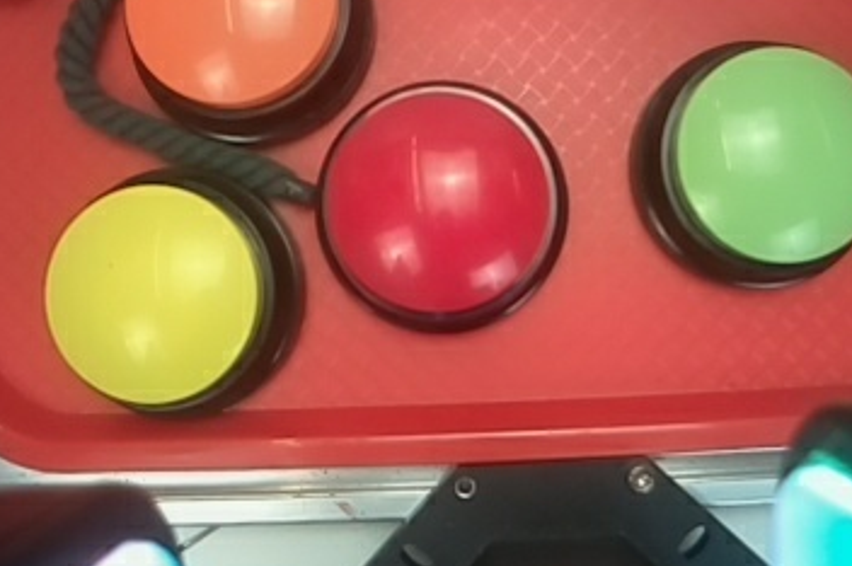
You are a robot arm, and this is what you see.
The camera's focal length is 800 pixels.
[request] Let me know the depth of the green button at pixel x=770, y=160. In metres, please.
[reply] ~0.259 m.
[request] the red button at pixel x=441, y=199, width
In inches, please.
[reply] ~3.1 in.
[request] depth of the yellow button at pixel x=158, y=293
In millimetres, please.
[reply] ~235 mm.
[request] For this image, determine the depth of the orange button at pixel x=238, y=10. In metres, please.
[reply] ~0.249 m.
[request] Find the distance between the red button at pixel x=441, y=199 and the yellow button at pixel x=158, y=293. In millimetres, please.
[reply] ~89 mm.
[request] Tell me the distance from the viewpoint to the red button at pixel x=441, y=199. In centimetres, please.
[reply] ~24.9 cm.
